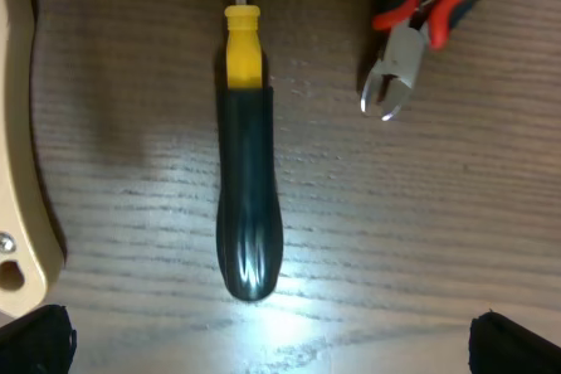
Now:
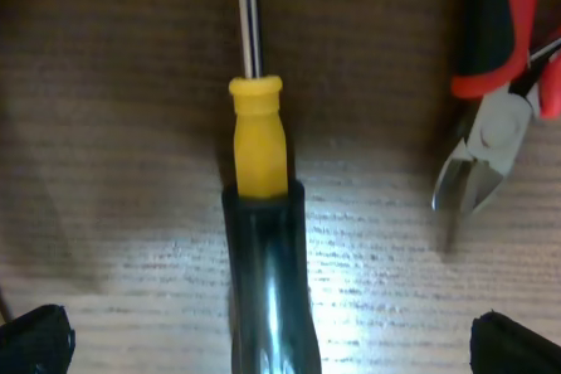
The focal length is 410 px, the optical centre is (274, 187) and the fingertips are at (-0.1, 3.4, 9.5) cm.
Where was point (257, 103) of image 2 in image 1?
[243, 22]
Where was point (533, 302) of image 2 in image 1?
[441, 201]
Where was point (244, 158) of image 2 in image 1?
[233, 61]
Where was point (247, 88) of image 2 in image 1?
[236, 11]
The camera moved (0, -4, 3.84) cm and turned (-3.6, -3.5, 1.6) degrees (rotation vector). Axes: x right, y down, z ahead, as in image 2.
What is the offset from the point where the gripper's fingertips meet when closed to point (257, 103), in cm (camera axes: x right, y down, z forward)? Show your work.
Match in image 1: (243, 22)
Lens distortion: small
With the camera's turn undone = (243, 22) rotated by (3.6, 3.5, -1.6) degrees = (263, -8)
Parallax in y = -8 - 103 = -111 px
Pixels from centre = -8 - 187 = -195 px
Depth = (focal length * move down - pixels from centre * move ahead) / parallax = (410 * (-4) - (-195) * 3.84) / (-111) = (-1640 - (-748.8)) / (-111) = -891.2 / (-111) = 8.0 cm
Right of the camera = (x - centre x) * depth / focal length = (257 - 274) * 8.0 / 410 = -0.3 cm
Down from the camera = (y - centre y) * depth / focal length = (103 - 187) * 8.0 / 410 = -1.6 cm
From the fingertips = (right, down, depth) - fingertips = (-0.3, -1.6, 8.0) - (-0.1, 3.4, 9.5) = (-0.2, -5.0, -1.5) cm
Between the fingers? no
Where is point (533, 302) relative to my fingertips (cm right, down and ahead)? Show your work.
Match in image 1: (441, 201)
Lens distortion: small
With the camera's turn undone = (441, 201) rotated by (3.6, 3.5, -1.6) degrees = (471, 170)
Parallax in y = 170 - 302 = -132 px
Pixels from centre = 170 - 187 = -17 px
Depth = (focal length * move down - pixels from centre * move ahead) / parallax = (410 * (-4) - (-17) * 3.84) / (-132) = (-1640 - (-65.28)) / (-132) = -1574.72 / (-132) = 11.9 cm
Right of the camera = (x - centre x) * depth / focal length = (533 - 274) * 11.9 / 410 = 7.5 cm
Down from the camera = (y - centre y) * depth / focal length = (302 - 187) * 11.9 / 410 = 3.3 cm
From the fingertips = (right, down, depth) - fingertips = (7.5, 3.3, 11.9) - (-0.1, 3.4, 9.5) = (7.6, -0.1, 2.4) cm
Between the fingers? no
